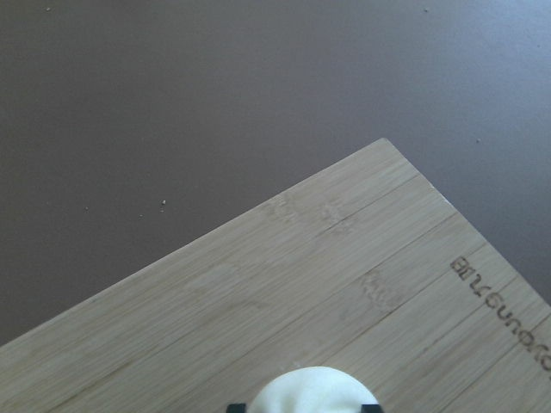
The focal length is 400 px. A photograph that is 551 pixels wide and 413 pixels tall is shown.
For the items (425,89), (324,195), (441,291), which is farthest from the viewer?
(425,89)

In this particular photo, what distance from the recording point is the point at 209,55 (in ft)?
0.999

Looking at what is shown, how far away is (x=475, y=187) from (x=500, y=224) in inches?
1.13

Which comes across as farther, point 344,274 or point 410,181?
point 410,181

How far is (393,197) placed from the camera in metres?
0.231

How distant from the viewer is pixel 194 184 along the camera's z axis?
248mm

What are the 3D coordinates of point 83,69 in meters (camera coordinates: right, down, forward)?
(-0.140, -0.102, 0.291)

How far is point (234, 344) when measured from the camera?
0.614ft

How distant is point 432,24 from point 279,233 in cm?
24.4

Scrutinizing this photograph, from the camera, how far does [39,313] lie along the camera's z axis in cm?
20.5

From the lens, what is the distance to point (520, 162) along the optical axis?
269mm

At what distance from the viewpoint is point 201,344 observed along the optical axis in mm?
186

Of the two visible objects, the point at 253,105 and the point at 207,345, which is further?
the point at 253,105

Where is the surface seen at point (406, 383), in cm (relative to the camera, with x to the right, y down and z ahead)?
(6.0, 8.0, 18.3)

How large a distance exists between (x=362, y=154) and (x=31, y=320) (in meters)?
0.204

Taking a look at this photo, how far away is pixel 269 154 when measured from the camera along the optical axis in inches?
10.33

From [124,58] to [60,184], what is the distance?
0.113 metres

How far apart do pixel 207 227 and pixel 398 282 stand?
11.0 cm

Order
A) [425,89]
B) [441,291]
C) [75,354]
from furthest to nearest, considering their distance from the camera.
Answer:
[425,89], [441,291], [75,354]

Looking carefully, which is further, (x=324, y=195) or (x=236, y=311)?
(x=324, y=195)

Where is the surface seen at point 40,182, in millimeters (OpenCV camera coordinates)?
(-143, -16, 243)

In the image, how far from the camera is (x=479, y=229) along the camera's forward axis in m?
0.242

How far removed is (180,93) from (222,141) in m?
0.053
